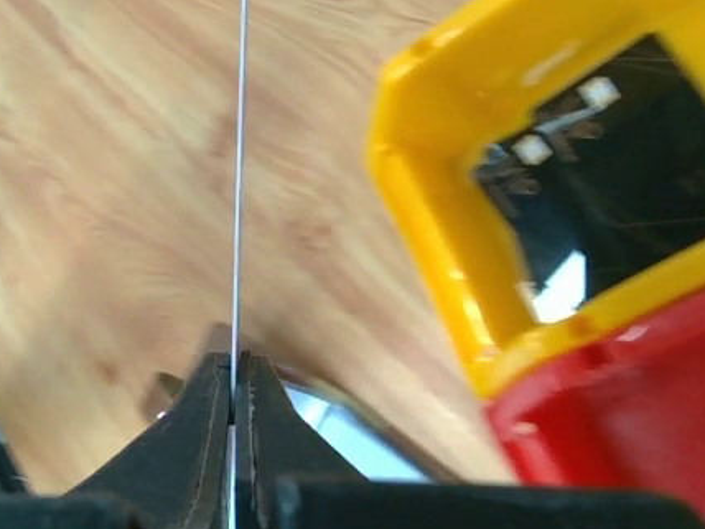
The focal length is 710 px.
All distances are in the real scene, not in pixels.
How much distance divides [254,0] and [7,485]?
36.5cm

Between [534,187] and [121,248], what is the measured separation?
0.259 m

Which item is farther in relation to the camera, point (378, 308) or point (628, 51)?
point (378, 308)

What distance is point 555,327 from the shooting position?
231mm

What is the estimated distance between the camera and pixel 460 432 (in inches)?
12.65

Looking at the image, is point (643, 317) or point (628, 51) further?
point (628, 51)

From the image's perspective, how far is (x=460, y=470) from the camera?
12.58 inches

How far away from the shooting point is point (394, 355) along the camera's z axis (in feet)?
1.117

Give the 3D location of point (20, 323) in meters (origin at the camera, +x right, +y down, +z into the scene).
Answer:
(-0.243, 0.043, 0.486)

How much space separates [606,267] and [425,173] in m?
0.079

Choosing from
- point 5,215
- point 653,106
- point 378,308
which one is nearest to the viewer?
point 653,106

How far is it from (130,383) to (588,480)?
0.887ft

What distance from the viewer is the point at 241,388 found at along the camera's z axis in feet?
0.379

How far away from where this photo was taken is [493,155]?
322 mm

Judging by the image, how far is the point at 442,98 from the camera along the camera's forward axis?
11.26 inches

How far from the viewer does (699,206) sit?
0.930ft

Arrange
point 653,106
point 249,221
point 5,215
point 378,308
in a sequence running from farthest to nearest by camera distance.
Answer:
point 5,215, point 249,221, point 378,308, point 653,106

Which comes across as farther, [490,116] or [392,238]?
[392,238]

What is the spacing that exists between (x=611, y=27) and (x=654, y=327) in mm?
127

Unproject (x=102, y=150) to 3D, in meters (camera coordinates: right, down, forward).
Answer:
(-0.168, -0.077, 0.460)

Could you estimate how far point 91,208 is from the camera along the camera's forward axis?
1.509 ft

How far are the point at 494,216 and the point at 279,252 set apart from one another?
118mm

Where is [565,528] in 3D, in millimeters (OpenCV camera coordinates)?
(10, 12, 34)
